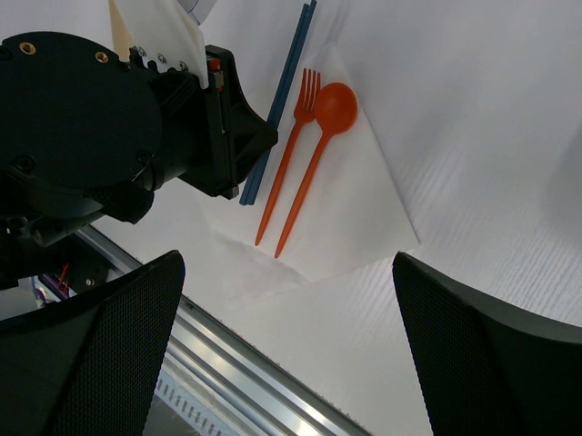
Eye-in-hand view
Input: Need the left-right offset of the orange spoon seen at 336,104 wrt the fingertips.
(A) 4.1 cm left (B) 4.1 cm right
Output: (B)
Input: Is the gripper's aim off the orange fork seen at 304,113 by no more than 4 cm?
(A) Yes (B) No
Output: (B)
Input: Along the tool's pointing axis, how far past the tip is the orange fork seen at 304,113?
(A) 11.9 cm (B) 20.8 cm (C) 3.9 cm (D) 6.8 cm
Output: (B)
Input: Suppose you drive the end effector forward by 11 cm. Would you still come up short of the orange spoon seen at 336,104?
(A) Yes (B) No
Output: (A)
